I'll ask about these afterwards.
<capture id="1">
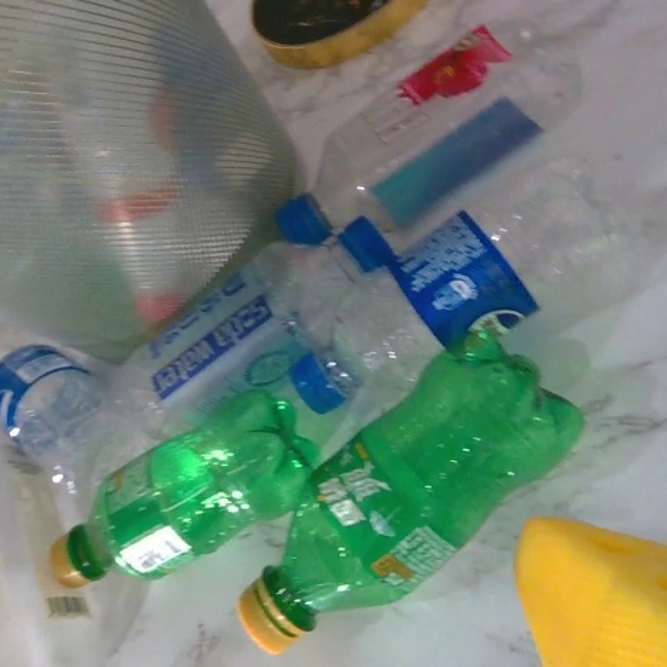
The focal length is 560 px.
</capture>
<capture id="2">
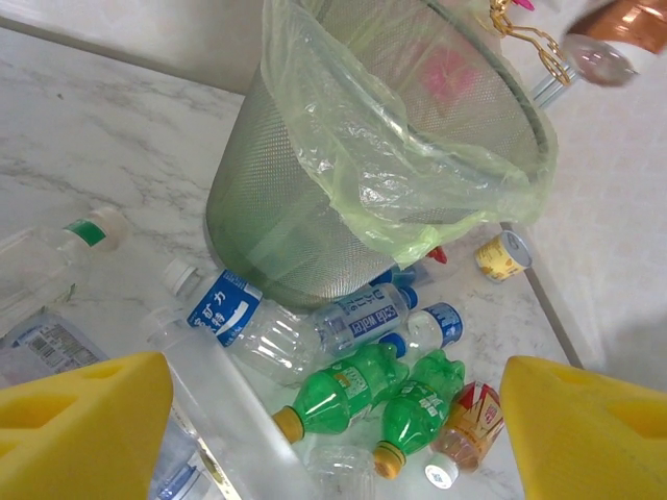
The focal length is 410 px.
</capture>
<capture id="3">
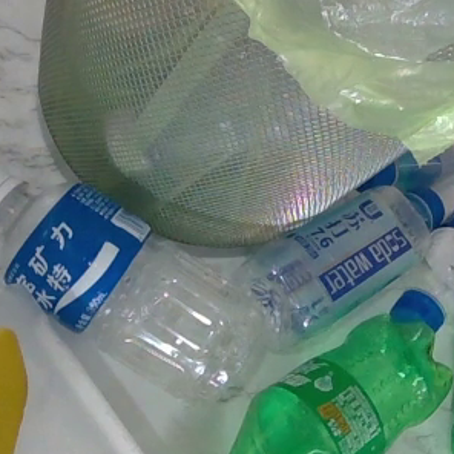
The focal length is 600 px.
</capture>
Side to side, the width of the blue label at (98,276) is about 4.5 cm.
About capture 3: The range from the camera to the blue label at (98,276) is 27.5 cm.
